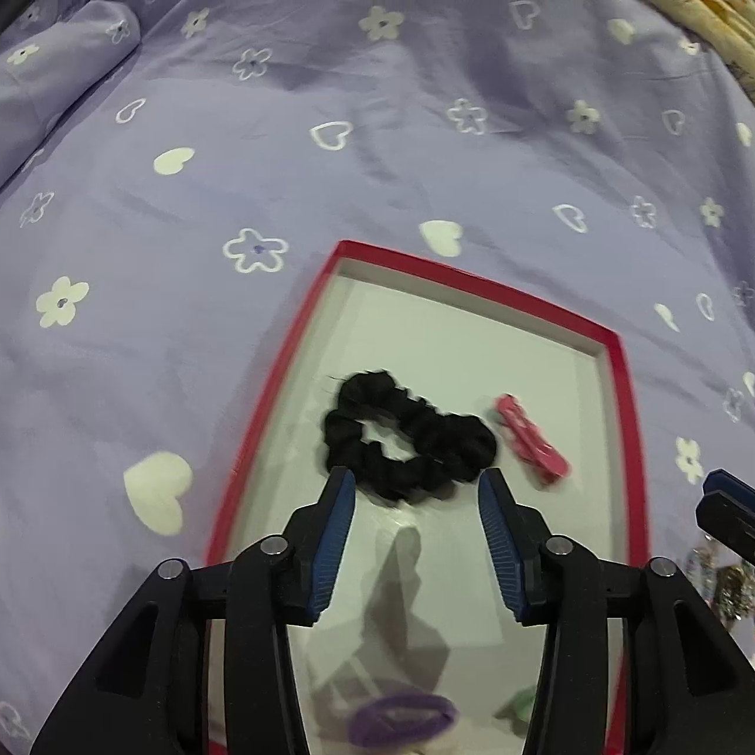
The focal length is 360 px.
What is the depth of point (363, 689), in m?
0.117
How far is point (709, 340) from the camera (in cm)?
32.7
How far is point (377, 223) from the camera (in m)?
0.250
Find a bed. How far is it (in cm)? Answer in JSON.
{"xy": [373, 146], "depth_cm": 26.3}
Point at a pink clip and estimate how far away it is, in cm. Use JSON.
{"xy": [530, 440], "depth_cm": 19.2}
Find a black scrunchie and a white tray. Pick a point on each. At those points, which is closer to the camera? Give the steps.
Black scrunchie: at (408, 440), depth ≈ 17.9 cm
White tray: at (629, 410), depth ≈ 20.8 cm
Compare the depths: 17.9 < 20.8
Closer to the camera: black scrunchie
